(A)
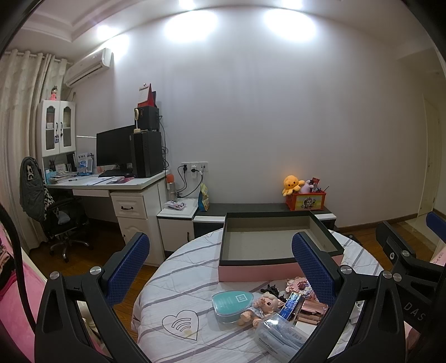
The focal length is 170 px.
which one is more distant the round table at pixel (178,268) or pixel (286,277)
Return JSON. {"answer": "round table at pixel (178,268)"}
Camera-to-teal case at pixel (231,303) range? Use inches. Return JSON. {"answer_in": 8.8}
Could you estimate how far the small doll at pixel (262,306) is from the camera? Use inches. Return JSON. {"answer_in": 8.5}
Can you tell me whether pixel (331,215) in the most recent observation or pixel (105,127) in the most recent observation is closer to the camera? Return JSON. {"answer": "pixel (331,215) in the most recent observation"}
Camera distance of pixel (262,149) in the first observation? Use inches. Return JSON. {"answer_in": 56.2}
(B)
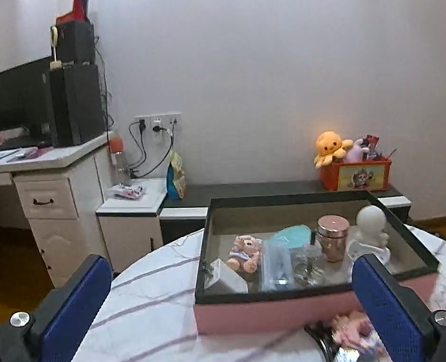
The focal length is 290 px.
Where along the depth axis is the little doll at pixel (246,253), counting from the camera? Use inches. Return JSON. {"answer_in": 13.9}
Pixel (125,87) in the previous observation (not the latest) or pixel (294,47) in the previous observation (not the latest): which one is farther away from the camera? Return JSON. {"answer": "pixel (125,87) in the previous observation (not the latest)"}
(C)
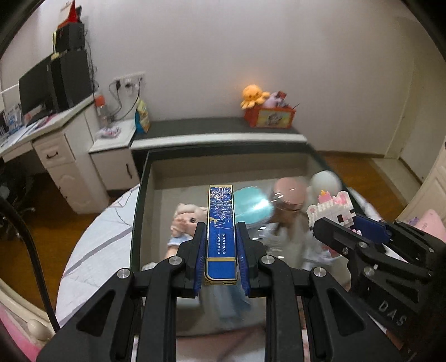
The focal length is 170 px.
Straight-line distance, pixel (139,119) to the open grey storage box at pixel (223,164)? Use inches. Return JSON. {"answer_in": 36.8}
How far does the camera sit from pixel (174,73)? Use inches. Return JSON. {"answer_in": 37.1}
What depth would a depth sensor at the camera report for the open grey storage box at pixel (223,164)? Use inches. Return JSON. {"answer_in": 10.3}
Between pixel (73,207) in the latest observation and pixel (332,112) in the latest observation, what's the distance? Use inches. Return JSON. {"answer_in": 93.1}
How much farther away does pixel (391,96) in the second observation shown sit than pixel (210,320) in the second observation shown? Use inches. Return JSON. {"answer_in": 42.0}
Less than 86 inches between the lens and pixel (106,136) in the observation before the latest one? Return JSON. {"answer": true}
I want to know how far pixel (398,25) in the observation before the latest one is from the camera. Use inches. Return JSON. {"answer_in": 47.2}
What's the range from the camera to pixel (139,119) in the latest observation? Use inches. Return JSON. {"answer_in": 37.3}
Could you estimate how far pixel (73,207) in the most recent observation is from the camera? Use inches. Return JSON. {"answer_in": 35.4}
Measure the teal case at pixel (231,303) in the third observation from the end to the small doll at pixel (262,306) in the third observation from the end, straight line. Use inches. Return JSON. {"answer_in": 2.0}
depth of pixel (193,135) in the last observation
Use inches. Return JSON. {"answer_in": 39.7}
